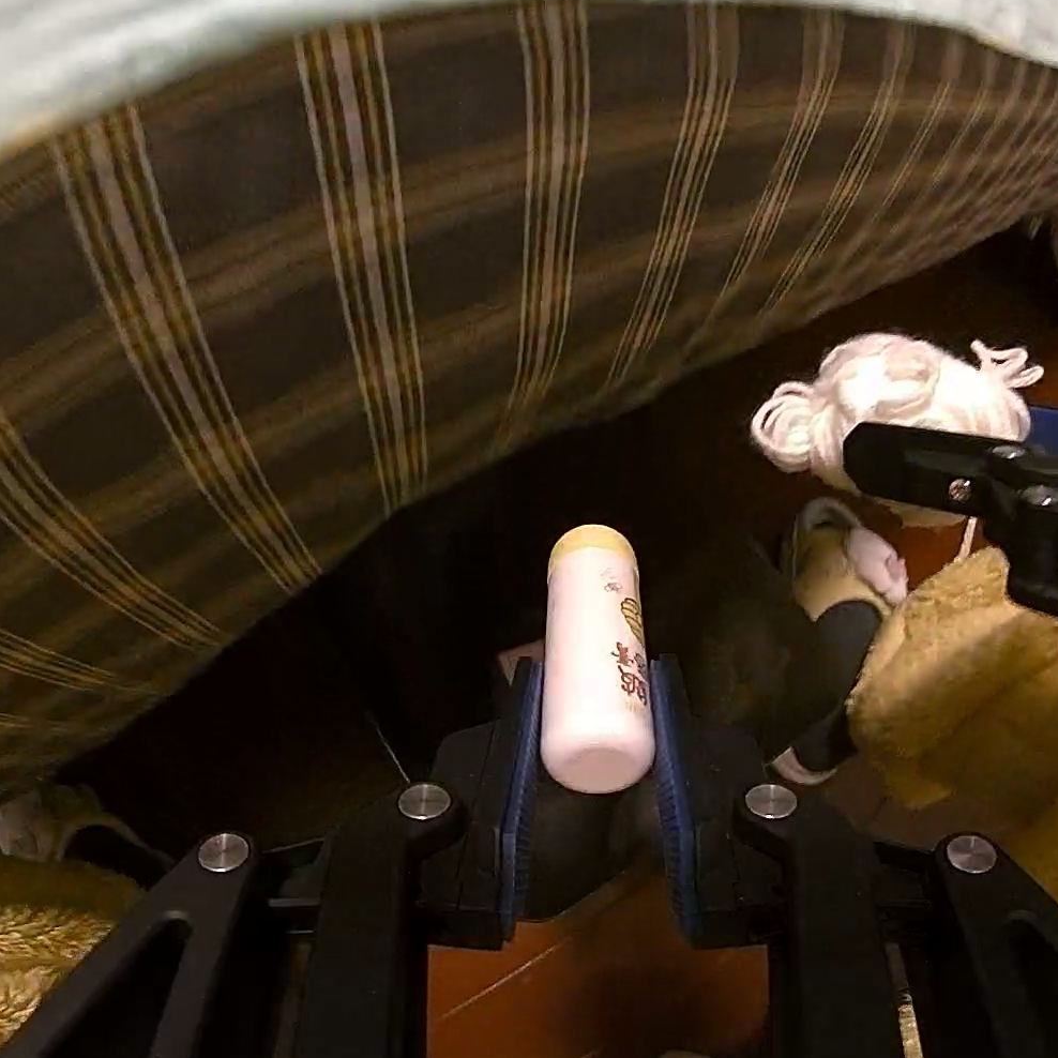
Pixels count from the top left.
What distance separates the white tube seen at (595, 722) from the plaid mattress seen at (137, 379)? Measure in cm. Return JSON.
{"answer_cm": 9.8}
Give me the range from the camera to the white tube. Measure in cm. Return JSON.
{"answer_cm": 10.2}
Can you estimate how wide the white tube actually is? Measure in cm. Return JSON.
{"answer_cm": 1.8}
